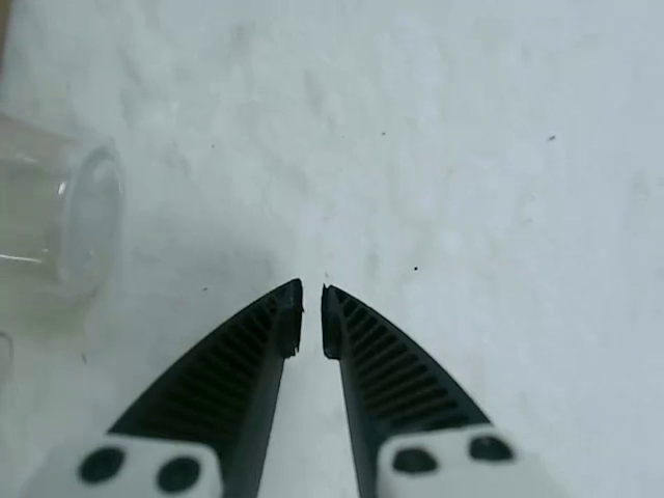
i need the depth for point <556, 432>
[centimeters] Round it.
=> ~19 centimeters
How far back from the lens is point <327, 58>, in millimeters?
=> ~173 millimeters
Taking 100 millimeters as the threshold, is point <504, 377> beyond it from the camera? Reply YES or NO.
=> YES
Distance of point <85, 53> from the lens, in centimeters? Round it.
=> ~16 centimeters
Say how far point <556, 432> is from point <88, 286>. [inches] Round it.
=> ~7 inches
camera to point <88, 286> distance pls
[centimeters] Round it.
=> ~16 centimeters
